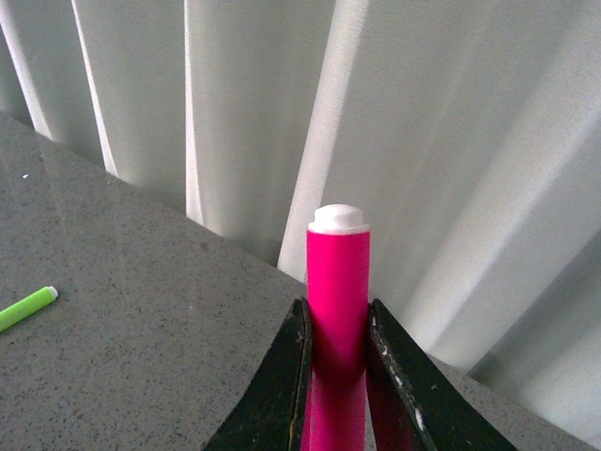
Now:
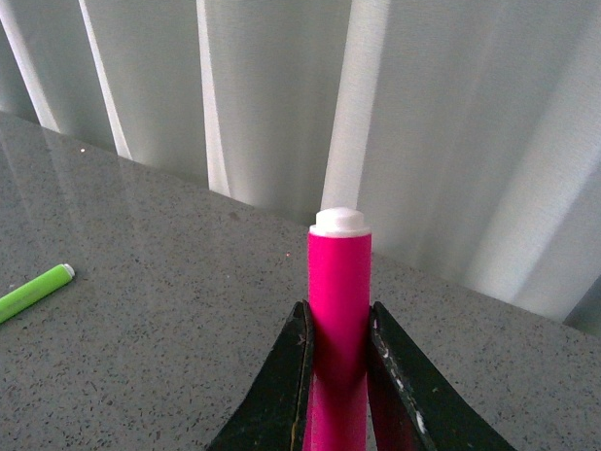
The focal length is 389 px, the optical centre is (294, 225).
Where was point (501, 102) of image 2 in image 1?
[434, 188]
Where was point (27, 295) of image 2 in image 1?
[16, 314]
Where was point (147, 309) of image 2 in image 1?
[118, 333]
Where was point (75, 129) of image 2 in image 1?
[67, 140]
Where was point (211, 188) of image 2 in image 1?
[188, 215]
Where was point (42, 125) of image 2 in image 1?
[36, 130]
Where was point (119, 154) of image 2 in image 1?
[106, 170]
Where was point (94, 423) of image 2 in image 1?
[66, 433]
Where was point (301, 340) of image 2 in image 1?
on the gripper
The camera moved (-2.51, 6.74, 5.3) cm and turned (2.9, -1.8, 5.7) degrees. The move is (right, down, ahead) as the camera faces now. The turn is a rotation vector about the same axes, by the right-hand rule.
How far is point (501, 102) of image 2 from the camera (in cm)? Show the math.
In image 1: (434, 188)
Lens distortion: small
With the camera's turn undone = (434, 188) rotated by (-2.9, 1.8, -5.7) degrees = (444, 193)
Disparity in y = 193 - 102 = 91 px
Pixels from centre = 193 - 225 = -32 px
Depth = (focal length * move down - pixels from centre * move ahead) / disparity = (389 * 6.74 - (-32) * 5.3) / 91 = (2621.86 - (-169.6)) / 91 = 2791.46 / 91 = 30.7 cm
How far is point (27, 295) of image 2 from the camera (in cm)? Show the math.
In image 1: (16, 314)
Lens distortion: small
With the camera's turn undone = (16, 314) rotated by (-2.9, 1.8, -5.7) degrees = (41, 359)
Disparity in y = 359 - 295 = 64 px
Pixels from centre = 359 - 225 = 134 px
Depth = (focal length * move down - pixels from centre * move ahead) / disparity = (389 * 6.74 - 134 * 5.3) / 64 = (2621.86 - 710.2) / 64 = 1911.66 / 64 = 29.9 cm
